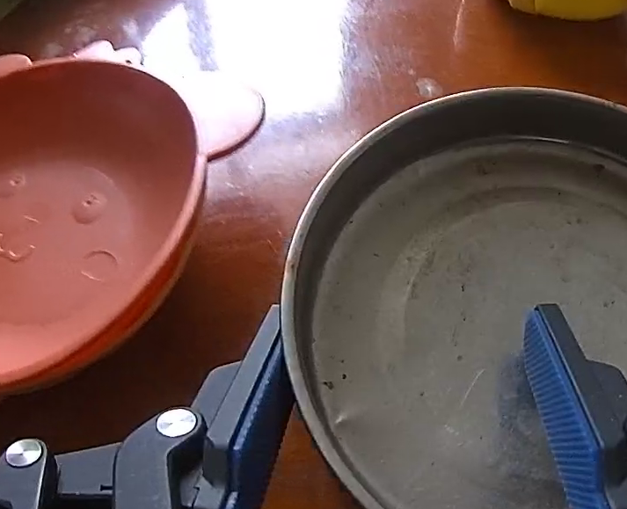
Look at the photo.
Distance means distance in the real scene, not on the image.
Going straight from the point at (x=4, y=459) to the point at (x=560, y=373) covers 102 mm.
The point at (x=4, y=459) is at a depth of 78 mm.
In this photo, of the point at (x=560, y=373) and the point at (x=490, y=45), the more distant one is the point at (x=490, y=45).
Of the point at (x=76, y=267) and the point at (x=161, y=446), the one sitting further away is the point at (x=76, y=267).
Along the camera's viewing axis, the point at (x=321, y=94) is 218 mm out.
